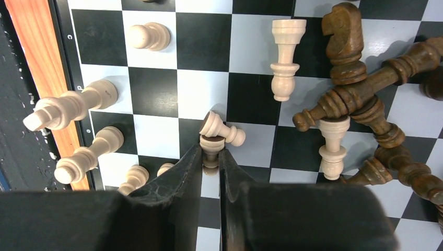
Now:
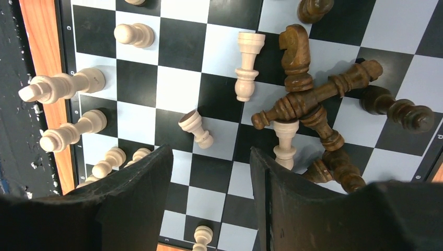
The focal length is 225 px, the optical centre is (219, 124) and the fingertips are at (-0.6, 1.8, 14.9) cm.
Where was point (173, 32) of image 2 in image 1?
[192, 28]
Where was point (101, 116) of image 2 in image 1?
[116, 133]
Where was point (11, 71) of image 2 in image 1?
[10, 93]
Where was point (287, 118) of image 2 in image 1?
[337, 116]
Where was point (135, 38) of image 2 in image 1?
[151, 40]
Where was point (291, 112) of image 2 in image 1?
[342, 108]
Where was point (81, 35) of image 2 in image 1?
[84, 43]
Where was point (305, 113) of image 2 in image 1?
[359, 107]
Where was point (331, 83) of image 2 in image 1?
[389, 70]
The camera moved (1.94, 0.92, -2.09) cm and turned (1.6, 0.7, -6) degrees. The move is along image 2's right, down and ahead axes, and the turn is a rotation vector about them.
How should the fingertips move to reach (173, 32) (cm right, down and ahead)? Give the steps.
Match in image 1: (192, 28)
Lens distortion: small
Corrected for the turn = (192, 28) rotated by (-1.6, -0.7, 6) degrees = (199, 33)
Disparity in x = 199 - 173 = 26 px
Pixels from centre = 199 - 219 = -20 px
Depth = (focal length * move right - pixels from centre * move ahead) / disparity = (225 * 1.94 - (-20) * (-2.09)) / 26 = (436.5 - 41.8) / 26 = 394.7 / 26 = 15.2 cm
Right of the camera = (x - centre x) * depth / focal length = (173 - 219) * 15.2 / 225 = -3.1 cm
Down from the camera = (y - centre y) * depth / focal length = (32 - 124) * 15.2 / 225 = -6.2 cm
From the fingertips = (right, down, depth) - fingertips = (-3.1, -6.2, 15.2) - (-0.6, 1.8, 14.9) = (-2.5, -8.0, 0.3) cm
Between the fingers? no
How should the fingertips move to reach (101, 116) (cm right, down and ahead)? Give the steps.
Match in image 1: (116, 133)
Lens distortion: small
Corrected for the turn = (116, 133) rotated by (-1.6, -0.7, 6) degrees = (112, 128)
Disparity in y = 128 - 116 = 12 px
Pixels from centre = 128 - 124 = 4 px
Depth = (focal length * move down - pixels from centre * move ahead) / disparity = (225 * 0.92 - 4 * (-2.09)) / 12 = (207 - (-8.36)) / 12 = 215.36 / 12 = 17.9 cm
Right of the camera = (x - centre x) * depth / focal length = (101 - 219) * 17.9 / 225 = -9.4 cm
Down from the camera = (y - centre y) * depth / focal length = (116 - 124) * 17.9 / 225 = -0.6 cm
From the fingertips = (right, down, depth) - fingertips = (-9.4, -0.6, 17.9) - (-0.6, 1.8, 14.9) = (-8.8, -2.4, 3.0) cm
Between the fingers? no
